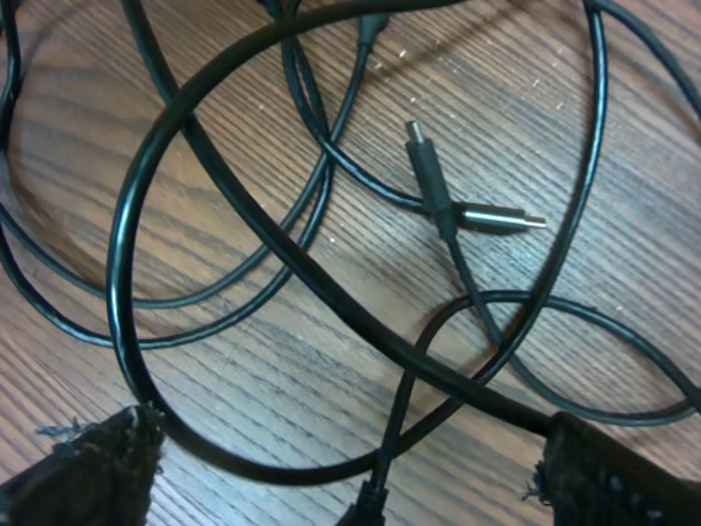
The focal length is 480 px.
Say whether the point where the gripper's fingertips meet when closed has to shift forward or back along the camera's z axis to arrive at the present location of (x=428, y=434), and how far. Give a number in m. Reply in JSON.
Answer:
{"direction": "forward", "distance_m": 0.089}

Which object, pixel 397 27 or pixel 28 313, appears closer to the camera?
pixel 397 27

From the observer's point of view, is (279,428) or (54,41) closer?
(279,428)

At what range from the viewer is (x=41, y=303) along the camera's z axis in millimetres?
210

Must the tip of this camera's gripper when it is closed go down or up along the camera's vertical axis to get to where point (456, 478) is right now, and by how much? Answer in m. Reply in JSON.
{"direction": "down", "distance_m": 0.049}

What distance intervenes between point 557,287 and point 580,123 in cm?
6.4

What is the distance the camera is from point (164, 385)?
20.1 centimetres

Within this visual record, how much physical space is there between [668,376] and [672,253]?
45 mm

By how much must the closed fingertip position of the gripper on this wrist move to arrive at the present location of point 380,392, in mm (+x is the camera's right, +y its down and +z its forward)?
(10, 17, 93)

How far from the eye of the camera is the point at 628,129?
177mm

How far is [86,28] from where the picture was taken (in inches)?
8.33

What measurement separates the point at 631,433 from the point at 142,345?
0.197 m

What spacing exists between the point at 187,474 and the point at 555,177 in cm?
19.1

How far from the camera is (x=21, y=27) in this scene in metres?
0.217

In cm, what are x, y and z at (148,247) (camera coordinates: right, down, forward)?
(-8.7, -0.7, 20.4)

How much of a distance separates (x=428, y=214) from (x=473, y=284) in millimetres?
32

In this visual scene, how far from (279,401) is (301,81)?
13.2 centimetres

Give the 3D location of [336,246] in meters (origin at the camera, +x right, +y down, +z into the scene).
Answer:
(-0.005, -0.007, 0.192)

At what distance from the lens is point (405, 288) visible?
187 mm

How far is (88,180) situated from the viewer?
0.686 ft

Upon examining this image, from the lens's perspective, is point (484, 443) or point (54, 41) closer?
point (484, 443)

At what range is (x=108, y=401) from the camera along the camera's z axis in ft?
0.671

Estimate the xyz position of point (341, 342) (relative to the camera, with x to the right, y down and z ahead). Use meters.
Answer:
(-0.004, 0.032, 0.190)

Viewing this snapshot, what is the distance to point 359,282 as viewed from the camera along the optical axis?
0.190m

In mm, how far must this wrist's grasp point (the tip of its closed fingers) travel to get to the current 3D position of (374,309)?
95
